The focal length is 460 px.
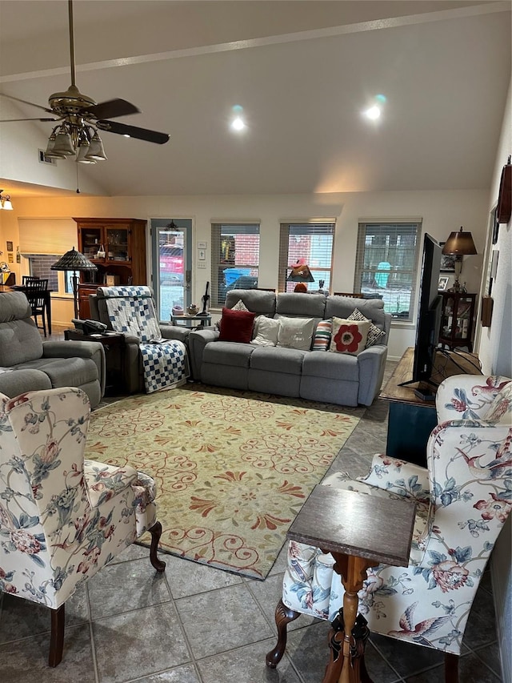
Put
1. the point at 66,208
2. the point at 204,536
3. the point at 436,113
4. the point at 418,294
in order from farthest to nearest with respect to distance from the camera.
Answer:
the point at 66,208
the point at 418,294
the point at 436,113
the point at 204,536

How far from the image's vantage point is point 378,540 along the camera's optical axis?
1.17 metres

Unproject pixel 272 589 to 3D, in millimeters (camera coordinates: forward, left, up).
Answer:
(2012, -72, -1091)

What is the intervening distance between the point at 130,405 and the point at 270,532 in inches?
90.7

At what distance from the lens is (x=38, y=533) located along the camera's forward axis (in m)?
1.46

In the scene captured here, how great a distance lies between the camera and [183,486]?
9.32 feet

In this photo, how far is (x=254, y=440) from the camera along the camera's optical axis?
11.7 ft

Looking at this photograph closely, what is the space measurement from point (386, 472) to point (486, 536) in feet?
1.75

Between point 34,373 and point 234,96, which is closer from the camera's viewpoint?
point 34,373

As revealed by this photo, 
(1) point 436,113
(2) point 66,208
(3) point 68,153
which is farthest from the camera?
(2) point 66,208

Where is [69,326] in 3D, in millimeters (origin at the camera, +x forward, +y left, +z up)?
(8617, 3520, 286)

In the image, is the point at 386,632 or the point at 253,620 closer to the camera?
the point at 386,632

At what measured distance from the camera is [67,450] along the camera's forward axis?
1424 mm

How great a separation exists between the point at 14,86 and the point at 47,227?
3.08 m

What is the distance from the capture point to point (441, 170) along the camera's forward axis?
5.75 metres

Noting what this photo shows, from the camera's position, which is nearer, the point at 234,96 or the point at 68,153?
the point at 68,153

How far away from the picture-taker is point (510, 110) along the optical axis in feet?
11.8

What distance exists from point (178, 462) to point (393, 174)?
478cm

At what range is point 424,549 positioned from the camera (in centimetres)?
141

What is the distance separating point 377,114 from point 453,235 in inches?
67.8

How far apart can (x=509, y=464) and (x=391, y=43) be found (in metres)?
4.25

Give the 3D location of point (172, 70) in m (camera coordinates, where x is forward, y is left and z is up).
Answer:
(5.02, 0.92, 2.97)

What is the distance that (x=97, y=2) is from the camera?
11.1 feet
